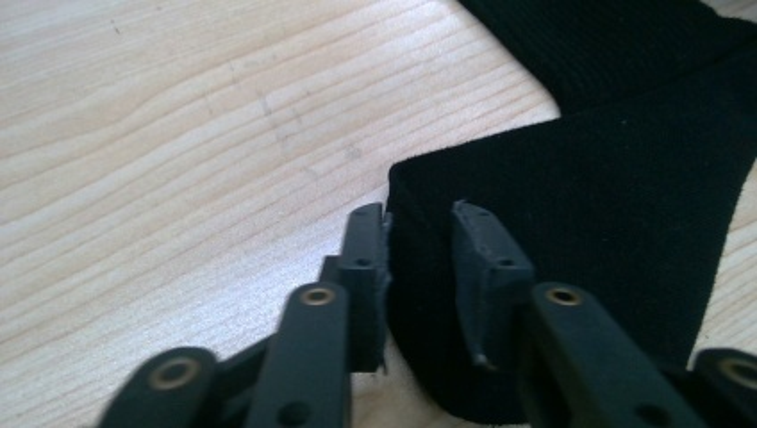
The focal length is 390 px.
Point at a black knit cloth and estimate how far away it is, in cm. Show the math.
Location: (607, 182)
Opposite edges: (391, 212), (732, 212)
Span in pixels = 732 - 391 = 341 px
True span ≈ 9.7 cm
Depth = focal length · true span / span in pixels = 390 · 9.7 / 341 = 11.1 cm
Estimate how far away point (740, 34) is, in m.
0.142
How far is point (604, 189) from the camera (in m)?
0.111
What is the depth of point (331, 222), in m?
0.125
